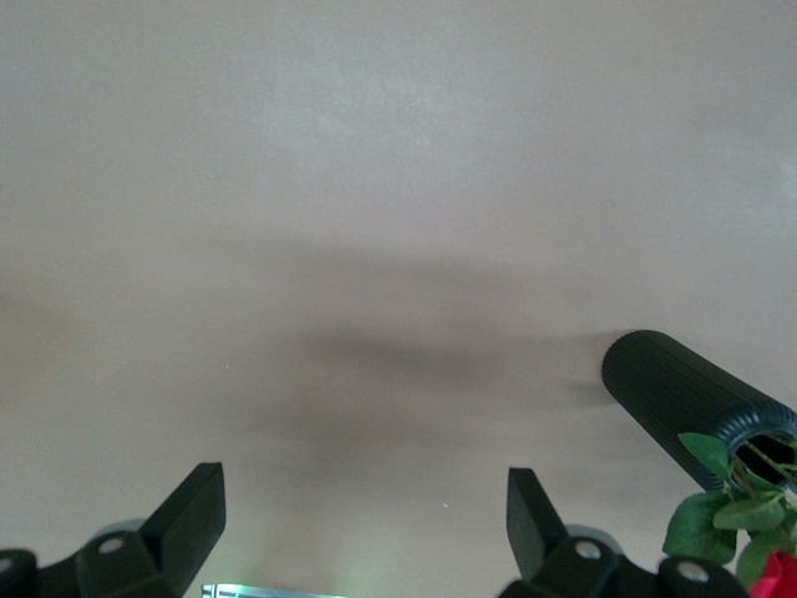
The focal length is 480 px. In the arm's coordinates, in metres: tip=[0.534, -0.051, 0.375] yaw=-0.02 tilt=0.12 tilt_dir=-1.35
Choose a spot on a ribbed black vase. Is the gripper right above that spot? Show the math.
Ribbed black vase: pixel (674, 391)
Where the gripper would land: (378, 276)
Gap right in the picture ≈ 0.274 m
Gap up in the picture ≈ -0.091 m
Picture right, in the arm's axes = (cos(yaw), sin(yaw)) = (cos(-0.02), sin(-0.02)) = (1.000, -0.020)
Picture up, in the arm's axes = (-sin(yaw), cos(yaw)) = (0.020, 1.000)
Move = gap right × picture right + gap up × picture up = 0.274 × (1.000, -0.020) + (-0.091) × (0.020, 1.000) = (0.272, -0.096) m
New position = tip + move = (0.534, -0.051) + (0.272, -0.096) = (0.806, -0.147) m
Distance to move = √(0.272² + (-0.096)²) = 0.288 m
Lined up (within 0.02 m)? 0.288 ≥ 0.02, so no
